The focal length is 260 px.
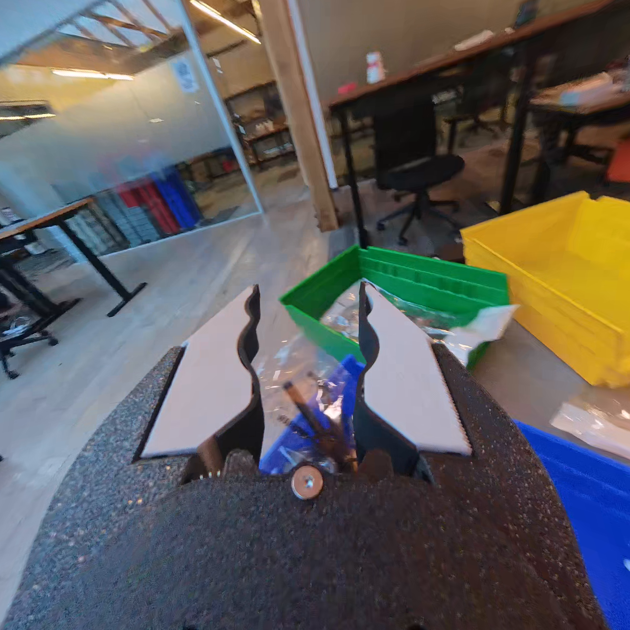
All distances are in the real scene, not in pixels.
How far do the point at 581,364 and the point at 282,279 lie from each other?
197.1cm

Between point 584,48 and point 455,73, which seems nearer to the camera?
point 455,73

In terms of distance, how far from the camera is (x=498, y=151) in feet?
9.910

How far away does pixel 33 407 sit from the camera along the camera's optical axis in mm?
1804

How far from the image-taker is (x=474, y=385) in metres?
0.078

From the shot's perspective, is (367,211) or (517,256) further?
(367,211)

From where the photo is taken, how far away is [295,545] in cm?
4.4

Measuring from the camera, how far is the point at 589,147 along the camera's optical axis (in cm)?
202.0

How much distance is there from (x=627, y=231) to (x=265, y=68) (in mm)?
6016

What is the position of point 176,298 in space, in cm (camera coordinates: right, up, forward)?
(-130.4, 15.6, 248.6)

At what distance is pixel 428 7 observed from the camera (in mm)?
2631

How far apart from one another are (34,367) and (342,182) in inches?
154.16

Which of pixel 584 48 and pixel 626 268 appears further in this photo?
pixel 584 48

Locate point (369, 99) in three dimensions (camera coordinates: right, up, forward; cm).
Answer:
(28.4, 111.0, 136.4)

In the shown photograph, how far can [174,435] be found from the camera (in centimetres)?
6.4

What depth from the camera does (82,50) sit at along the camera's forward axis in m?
3.141

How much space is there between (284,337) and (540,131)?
6.638 feet

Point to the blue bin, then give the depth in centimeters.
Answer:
[586,511], 21.9 centimeters
